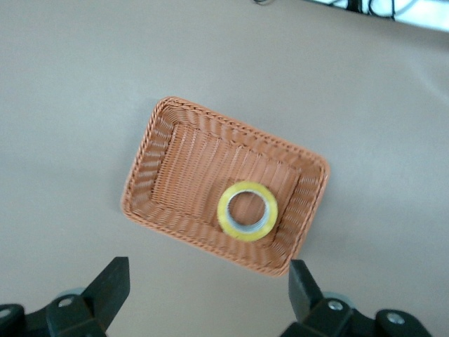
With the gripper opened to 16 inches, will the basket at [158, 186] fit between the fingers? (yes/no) yes
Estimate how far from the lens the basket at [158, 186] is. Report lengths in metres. Looks like 0.567 metres.
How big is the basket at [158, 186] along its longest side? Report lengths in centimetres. Probably 34.7 centimetres.
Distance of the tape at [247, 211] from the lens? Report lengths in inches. Close to 22.4 inches.
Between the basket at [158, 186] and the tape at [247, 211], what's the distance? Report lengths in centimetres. My estimate is 19.3 centimetres.
